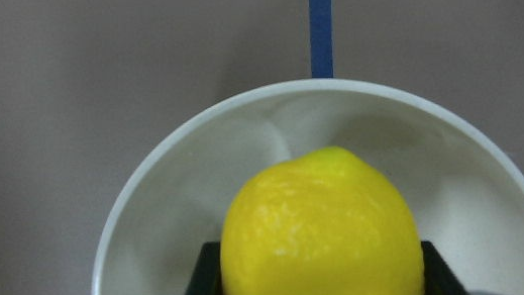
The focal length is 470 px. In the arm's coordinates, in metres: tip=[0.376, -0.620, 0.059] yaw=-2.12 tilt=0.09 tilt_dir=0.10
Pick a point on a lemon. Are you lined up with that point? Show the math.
Lemon: pixel (320, 242)
Where the gripper would land: (316, 265)
Gap right in the image ≈ 0.001 m
Gap up in the image ≈ 0.020 m
Image right, in the arm's axes = (cos(yaw), sin(yaw)) = (cos(-2.12), sin(-2.12)) = (-0.522, -0.853)
Image up, in the arm's axes = (-sin(yaw), cos(yaw)) = (0.853, -0.522)
Move = gap right · image right + gap up · image up = 0.001 · (-0.522, -0.853) + 0.020 · (0.853, -0.522) = (0.017, -0.011) m
Target = tip + move = (0.376, -0.620) + (0.017, -0.011) = (0.393, -0.631) m
Length of the move = √(0.017² + (-0.011)²) = 0.02025 m
Lined up (within 0.02 m)? 0.02025 ≥ 0.02, so no
